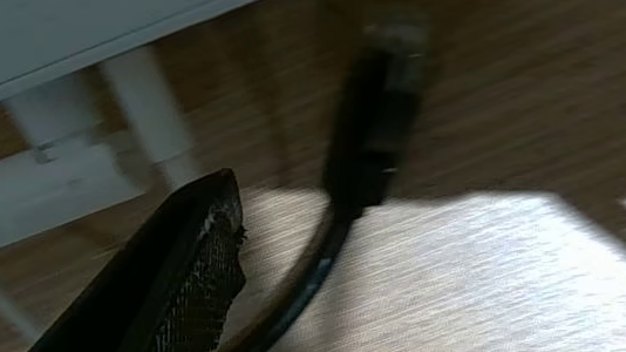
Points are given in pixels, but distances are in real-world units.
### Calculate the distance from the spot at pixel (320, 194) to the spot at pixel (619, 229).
Estimated: 0.063 m.

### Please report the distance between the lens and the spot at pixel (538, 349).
The spot at pixel (538, 349) sits about 0.162 m away.

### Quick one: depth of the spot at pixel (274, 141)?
It's about 0.161 m away.

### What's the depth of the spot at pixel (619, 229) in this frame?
Roughly 0.150 m from the viewpoint.

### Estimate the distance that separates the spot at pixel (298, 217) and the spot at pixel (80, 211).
The distance is about 0.042 m.

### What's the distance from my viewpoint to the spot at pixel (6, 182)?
Roughly 0.146 m.

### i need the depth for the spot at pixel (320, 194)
I'd say 0.162 m.

